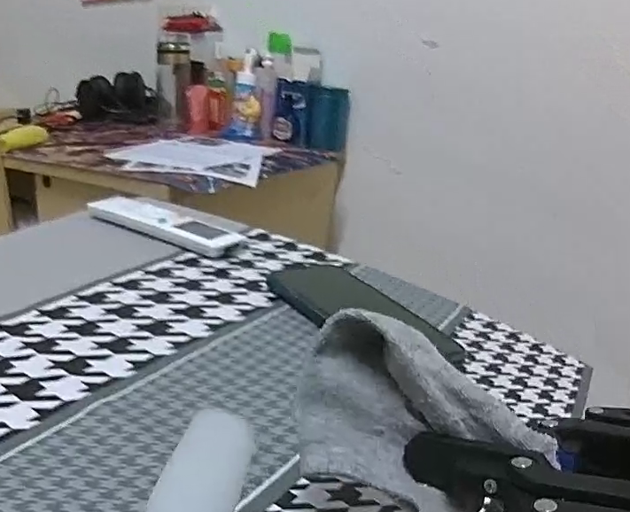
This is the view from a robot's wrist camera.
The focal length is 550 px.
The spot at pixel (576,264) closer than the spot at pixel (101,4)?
yes

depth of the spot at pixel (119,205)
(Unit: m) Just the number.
0.568

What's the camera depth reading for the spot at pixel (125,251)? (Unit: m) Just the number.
0.495

